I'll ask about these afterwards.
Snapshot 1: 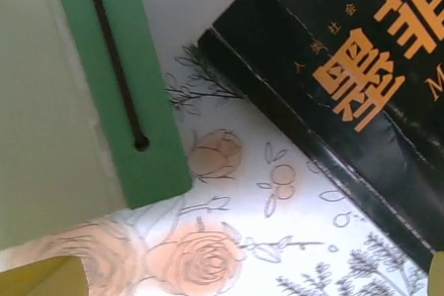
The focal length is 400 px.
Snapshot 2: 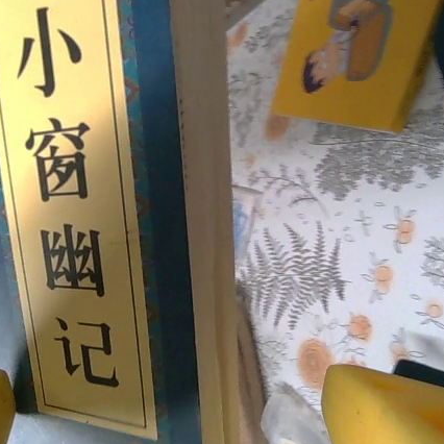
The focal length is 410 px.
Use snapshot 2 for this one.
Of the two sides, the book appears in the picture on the right.
